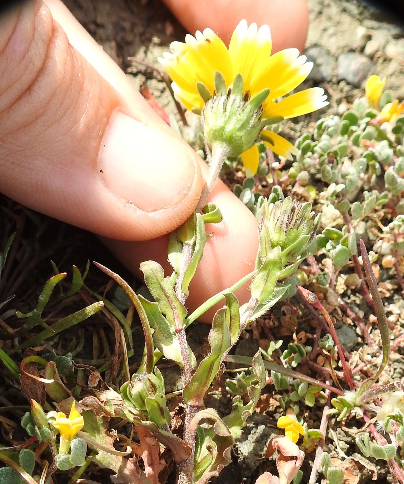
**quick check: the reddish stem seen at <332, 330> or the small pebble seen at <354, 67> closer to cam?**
The reddish stem

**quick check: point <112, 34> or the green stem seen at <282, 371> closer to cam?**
The green stem seen at <282, 371>

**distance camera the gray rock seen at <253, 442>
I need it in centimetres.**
About 11.3 centimetres

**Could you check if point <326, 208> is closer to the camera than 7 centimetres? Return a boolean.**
False

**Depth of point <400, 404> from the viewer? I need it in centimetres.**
About 10.8 centimetres

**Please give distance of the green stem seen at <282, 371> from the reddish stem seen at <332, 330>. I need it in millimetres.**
About 12 millimetres

